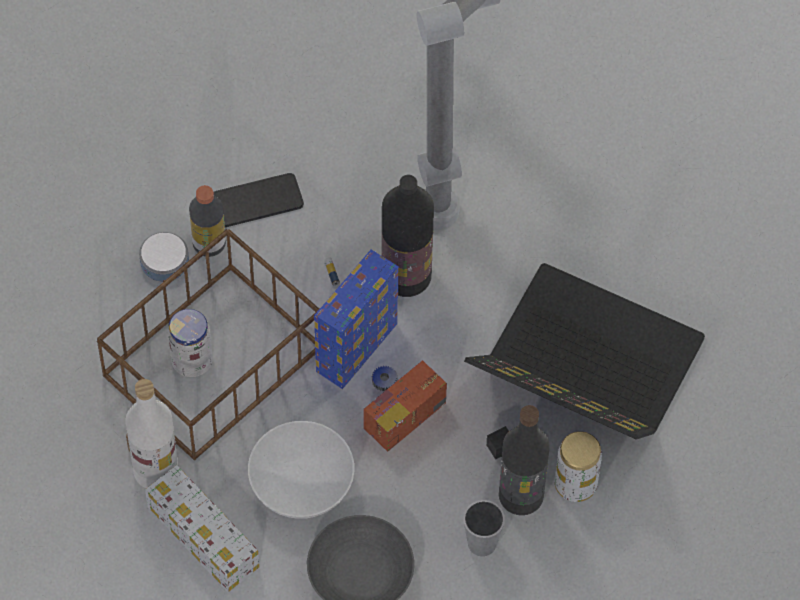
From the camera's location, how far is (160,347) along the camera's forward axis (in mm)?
5156

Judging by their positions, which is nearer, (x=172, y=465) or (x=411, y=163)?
(x=172, y=465)

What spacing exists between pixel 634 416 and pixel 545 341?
206mm

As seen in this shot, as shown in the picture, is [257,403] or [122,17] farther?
[122,17]

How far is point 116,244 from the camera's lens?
5.255m

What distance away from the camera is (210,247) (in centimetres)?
510.3

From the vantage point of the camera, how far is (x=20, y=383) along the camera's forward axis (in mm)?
5120

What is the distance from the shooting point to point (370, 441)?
507.2cm

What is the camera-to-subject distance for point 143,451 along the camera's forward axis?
4899 mm

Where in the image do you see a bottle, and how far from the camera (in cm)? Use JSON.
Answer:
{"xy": [524, 465], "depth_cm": 484.3}

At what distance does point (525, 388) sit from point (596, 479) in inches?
7.83

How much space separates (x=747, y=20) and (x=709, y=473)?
3.047 ft

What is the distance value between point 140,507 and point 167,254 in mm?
470

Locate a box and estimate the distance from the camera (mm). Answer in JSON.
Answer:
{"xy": [405, 405], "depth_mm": 5020}

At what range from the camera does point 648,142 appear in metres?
5.367

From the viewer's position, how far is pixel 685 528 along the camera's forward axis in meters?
4.998

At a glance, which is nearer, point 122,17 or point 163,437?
point 163,437

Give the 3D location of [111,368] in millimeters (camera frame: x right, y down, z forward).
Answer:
(-493, 117, 5124)

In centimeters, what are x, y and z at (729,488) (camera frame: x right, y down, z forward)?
(55.3, 31.7, 503.5)
